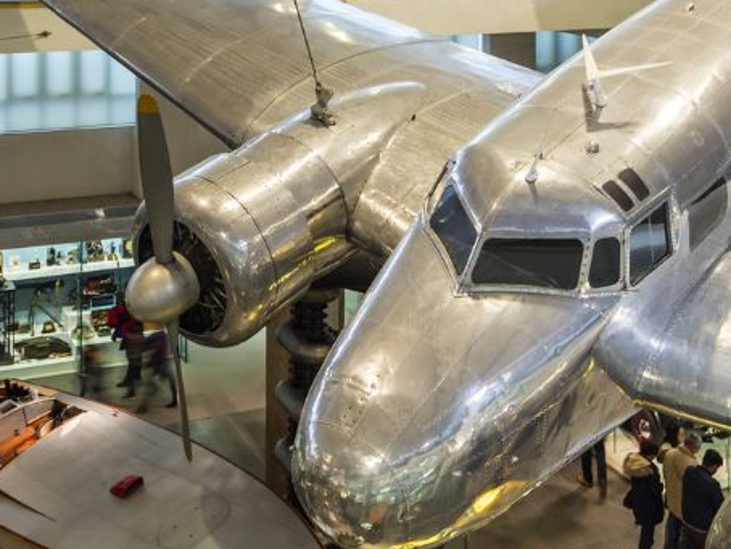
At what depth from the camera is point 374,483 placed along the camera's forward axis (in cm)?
575

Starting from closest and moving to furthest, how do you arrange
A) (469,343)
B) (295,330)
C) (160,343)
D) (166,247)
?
(469,343), (166,247), (295,330), (160,343)

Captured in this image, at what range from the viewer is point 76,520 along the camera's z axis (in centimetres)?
988

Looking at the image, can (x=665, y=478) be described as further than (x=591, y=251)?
Yes

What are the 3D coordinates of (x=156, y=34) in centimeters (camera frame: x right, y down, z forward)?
(-197, -225, 1062)

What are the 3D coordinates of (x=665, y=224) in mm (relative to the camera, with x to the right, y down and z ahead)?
(1864, -305, 7030)

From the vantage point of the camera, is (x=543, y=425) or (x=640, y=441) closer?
(x=543, y=425)

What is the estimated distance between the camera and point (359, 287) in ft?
31.5

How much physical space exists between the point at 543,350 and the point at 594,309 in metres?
0.51

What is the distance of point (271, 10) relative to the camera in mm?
11134

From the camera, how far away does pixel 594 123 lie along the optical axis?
7183mm

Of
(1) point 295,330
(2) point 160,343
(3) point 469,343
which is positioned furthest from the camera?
(2) point 160,343

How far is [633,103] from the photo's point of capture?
7.45 metres

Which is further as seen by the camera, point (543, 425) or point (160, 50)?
point (160, 50)

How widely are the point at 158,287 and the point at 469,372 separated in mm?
2447

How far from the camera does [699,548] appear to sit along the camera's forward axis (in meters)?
10.3

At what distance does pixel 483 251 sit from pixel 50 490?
570 centimetres

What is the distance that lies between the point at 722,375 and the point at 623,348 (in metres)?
0.60

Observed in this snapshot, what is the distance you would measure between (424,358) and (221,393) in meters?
10.5

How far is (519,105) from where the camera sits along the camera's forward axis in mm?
7707

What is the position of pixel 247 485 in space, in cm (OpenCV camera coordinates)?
(-112, 199, 1039)

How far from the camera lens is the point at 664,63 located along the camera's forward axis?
7.96 m

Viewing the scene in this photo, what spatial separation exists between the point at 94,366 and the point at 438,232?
34.0 ft
